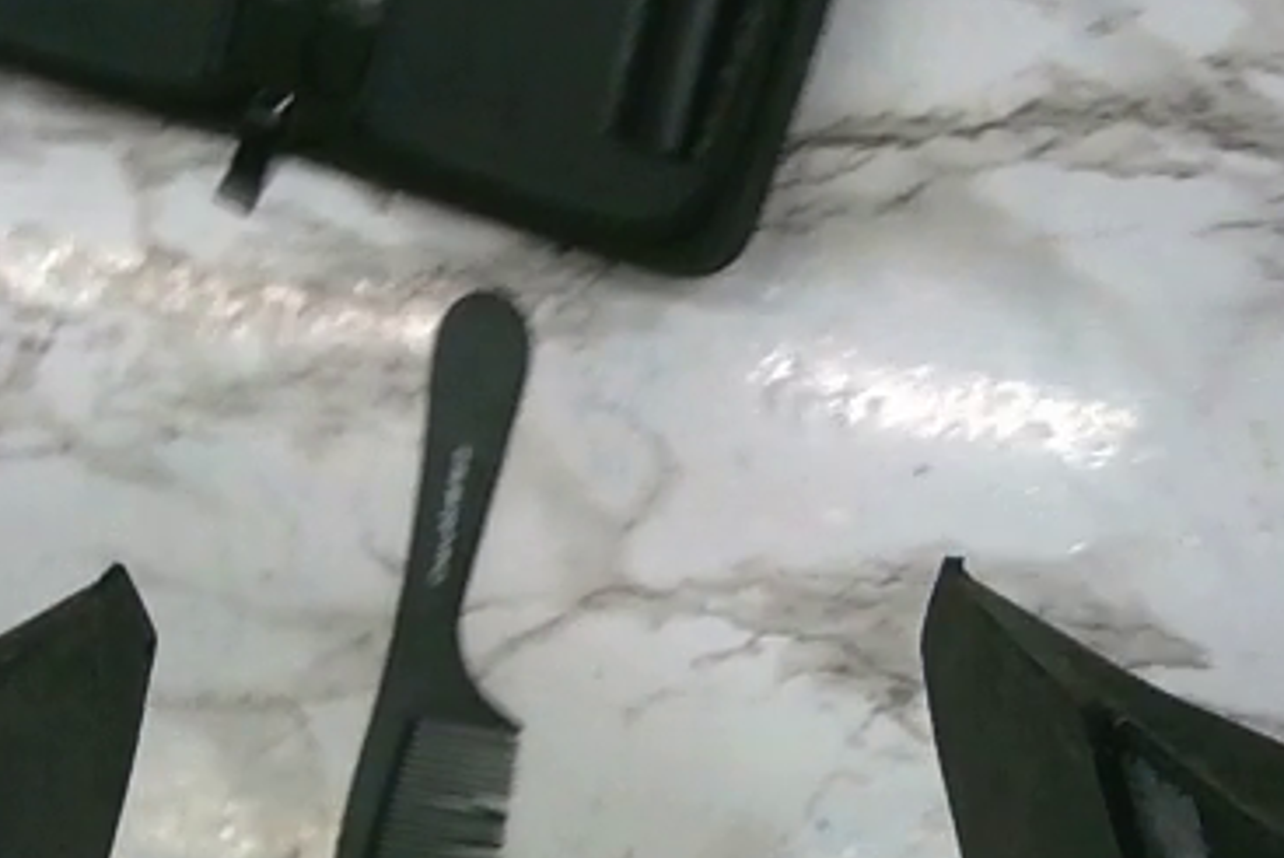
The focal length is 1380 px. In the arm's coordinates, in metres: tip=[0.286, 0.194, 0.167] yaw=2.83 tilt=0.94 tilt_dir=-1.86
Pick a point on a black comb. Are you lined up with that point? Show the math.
Black comb: pixel (425, 814)
Going straight down, the gripper lands at: (582, 572)
Offset right in the picture ≈ -0.035 m
Offset up in the picture ≈ -0.052 m
Picture right, in the arm's axes = (cos(yaw), sin(yaw)) = (cos(2.83), sin(2.83)) = (-0.952, 0.307)
Picture up, in the arm's axes = (-sin(yaw), cos(yaw)) = (-0.307, -0.952)
Move = offset right * picture right + offset up * picture up = -0.035 * (-0.952, 0.307) + (-0.052) * (-0.307, -0.952) = (0.049, 0.039) m
New position = tip + move = (0.286, 0.194) + (0.049, 0.039) = (0.335, 0.233) m
Distance to move = sqrt(0.049^2 + 0.039^2) = 0.063 m
Lined up (within 0.02 m)? 0.063 >= 0.02, so no
